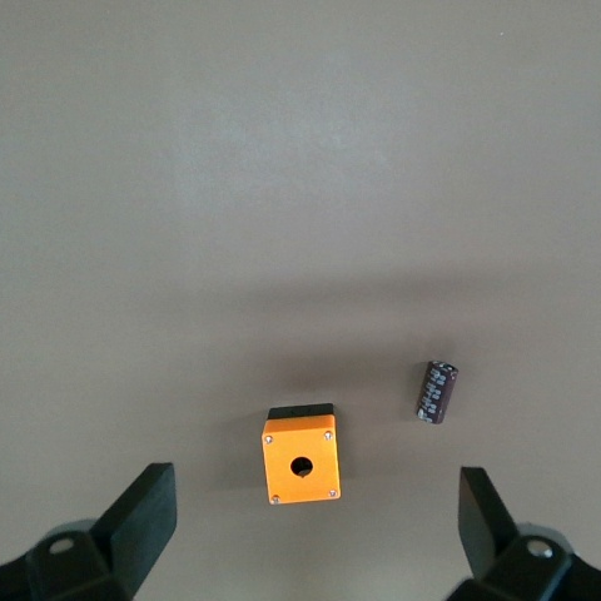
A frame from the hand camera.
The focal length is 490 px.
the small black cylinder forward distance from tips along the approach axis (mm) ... 342
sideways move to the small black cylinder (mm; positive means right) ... 106
